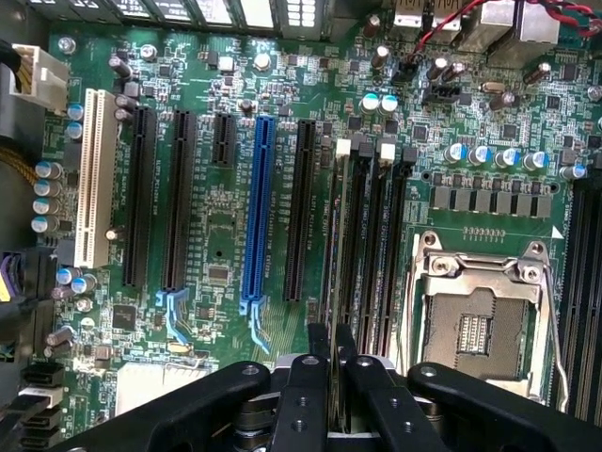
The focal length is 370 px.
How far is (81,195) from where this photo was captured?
176 millimetres

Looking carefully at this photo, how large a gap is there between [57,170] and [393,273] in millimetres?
179

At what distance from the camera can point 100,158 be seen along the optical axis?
0.576 feet

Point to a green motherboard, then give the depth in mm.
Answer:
[217, 236], 192 mm

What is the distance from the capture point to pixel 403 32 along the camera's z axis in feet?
0.583

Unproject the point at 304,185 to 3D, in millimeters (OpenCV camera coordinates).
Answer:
(2, -22, 183)

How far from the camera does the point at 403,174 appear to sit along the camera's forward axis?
7.04 inches

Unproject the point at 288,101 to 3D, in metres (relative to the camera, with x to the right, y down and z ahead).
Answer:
(-0.006, -0.066, 0.189)

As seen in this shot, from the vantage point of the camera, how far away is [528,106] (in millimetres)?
188

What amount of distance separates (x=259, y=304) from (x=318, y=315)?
0.108 ft

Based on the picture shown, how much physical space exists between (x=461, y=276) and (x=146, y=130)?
0.173 m

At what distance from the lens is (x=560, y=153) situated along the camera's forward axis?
189 millimetres

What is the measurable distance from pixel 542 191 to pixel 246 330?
0.169m

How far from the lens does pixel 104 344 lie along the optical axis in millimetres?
194

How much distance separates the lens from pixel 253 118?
0.190 metres
